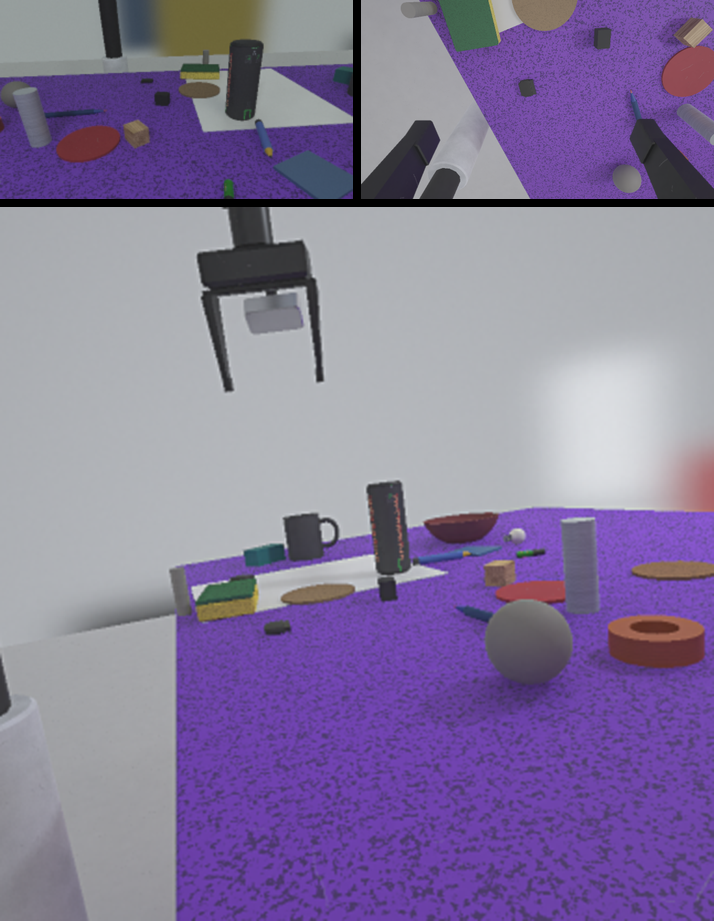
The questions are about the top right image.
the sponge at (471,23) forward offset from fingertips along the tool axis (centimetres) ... 23.7
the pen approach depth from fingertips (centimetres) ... 21.8
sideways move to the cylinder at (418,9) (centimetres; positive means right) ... -15.3
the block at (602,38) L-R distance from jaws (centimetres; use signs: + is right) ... +10.3
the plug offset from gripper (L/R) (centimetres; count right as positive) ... -1.4
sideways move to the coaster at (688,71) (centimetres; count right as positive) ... +26.7
